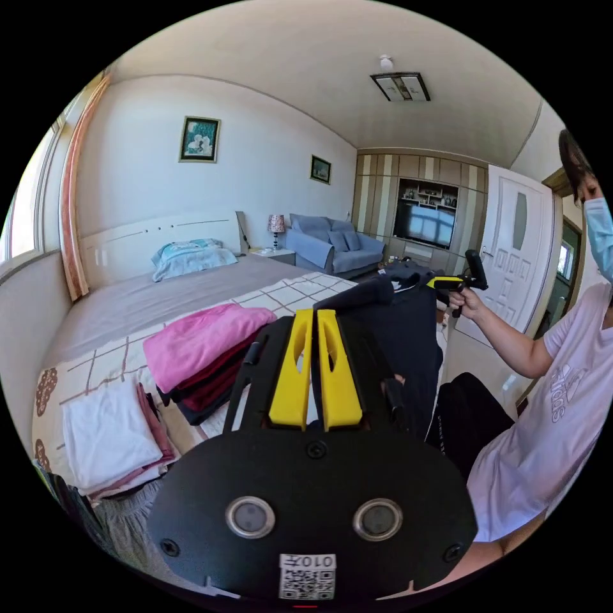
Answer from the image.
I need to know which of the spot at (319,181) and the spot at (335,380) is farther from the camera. The spot at (319,181).
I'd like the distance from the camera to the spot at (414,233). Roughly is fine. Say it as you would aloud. Three hundred thirty-five centimetres.
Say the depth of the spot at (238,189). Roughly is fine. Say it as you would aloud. One hundred ninety-six centimetres.
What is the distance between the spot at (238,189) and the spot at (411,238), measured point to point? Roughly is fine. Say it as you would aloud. Three hundred fifty-eight centimetres.
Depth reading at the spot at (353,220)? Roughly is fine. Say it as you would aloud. Three hundred ninety-five centimetres.
